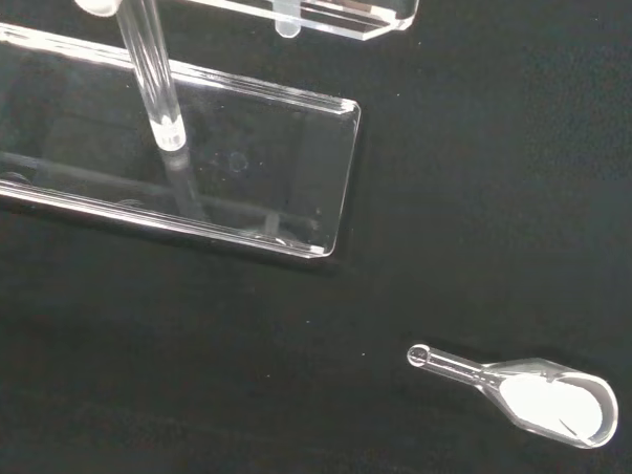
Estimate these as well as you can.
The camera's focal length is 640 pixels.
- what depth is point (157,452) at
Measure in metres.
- around 0.306 metres
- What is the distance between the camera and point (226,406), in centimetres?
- around 31.6 centimetres
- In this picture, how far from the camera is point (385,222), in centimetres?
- around 35.5 centimetres
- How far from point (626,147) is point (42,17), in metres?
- around 0.353 metres
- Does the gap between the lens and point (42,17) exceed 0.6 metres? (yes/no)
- no
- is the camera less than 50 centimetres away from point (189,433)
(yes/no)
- yes
